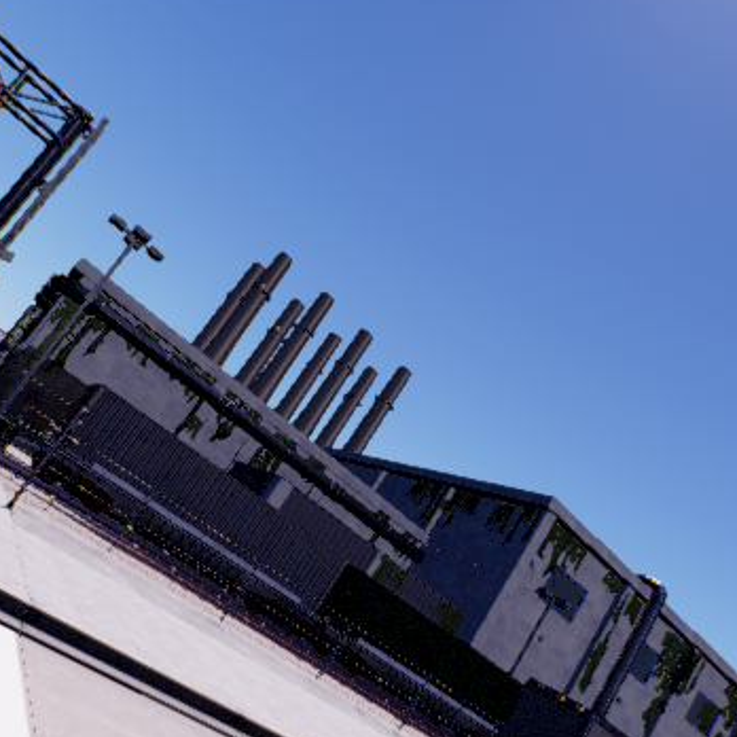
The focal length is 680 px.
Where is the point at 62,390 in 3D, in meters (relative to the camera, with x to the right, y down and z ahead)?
(-18.04, 1.48, 38.67)

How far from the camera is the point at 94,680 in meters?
7.75

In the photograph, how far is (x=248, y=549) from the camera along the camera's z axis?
1015 inches

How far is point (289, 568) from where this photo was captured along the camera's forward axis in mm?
26634

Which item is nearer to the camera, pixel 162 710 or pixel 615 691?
pixel 162 710

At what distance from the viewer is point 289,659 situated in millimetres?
21109

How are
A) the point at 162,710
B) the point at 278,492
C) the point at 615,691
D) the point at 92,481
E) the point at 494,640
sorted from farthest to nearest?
the point at 615,691 → the point at 494,640 → the point at 278,492 → the point at 92,481 → the point at 162,710

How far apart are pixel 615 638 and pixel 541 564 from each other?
387 inches

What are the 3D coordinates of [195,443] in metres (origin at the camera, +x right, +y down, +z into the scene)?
(-11.13, 5.02, 42.44)

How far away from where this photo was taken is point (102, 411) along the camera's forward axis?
23.2 meters

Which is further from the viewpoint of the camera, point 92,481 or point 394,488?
point 394,488

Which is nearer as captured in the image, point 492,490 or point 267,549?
point 267,549

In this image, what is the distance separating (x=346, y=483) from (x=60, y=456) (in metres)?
27.7

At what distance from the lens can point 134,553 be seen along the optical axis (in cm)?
1942

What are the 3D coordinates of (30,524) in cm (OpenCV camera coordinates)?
(-815, 380, 1542)

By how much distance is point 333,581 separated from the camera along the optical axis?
2757 centimetres

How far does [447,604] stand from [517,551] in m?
5.64

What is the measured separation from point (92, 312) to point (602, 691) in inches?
1628

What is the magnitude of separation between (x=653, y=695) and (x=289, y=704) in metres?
47.5

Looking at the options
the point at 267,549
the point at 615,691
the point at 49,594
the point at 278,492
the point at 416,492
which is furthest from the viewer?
the point at 416,492

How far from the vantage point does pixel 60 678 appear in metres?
7.09

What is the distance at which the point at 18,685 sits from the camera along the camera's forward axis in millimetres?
6221

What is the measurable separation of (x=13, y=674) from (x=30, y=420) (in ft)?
115
